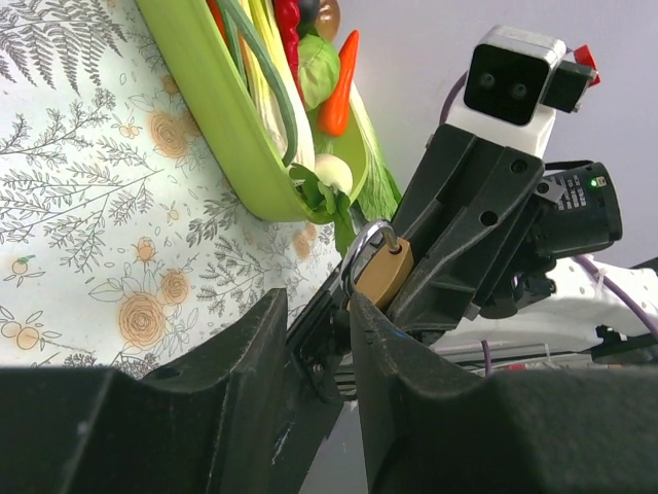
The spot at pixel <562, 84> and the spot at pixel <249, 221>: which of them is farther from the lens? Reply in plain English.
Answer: Of the spot at pixel <562, 84> and the spot at pixel <249, 221>, the camera is farther from the spot at pixel <249, 221>.
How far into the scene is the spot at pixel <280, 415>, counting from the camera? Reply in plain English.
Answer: The depth at the spot at pixel <280, 415> is 41.2 centimetres.
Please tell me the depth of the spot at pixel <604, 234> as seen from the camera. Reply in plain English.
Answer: The spot at pixel <604, 234> appears at a camera distance of 26.6 centimetres.
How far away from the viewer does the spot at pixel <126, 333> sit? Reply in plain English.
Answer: The depth of the spot at pixel <126, 333> is 28.6 centimetres.
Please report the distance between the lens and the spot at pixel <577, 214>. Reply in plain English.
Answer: From where the picture was taken, the spot at pixel <577, 214> is about 26.6 centimetres away.
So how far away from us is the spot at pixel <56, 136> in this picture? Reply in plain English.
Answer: The depth of the spot at pixel <56, 136> is 27.4 centimetres.
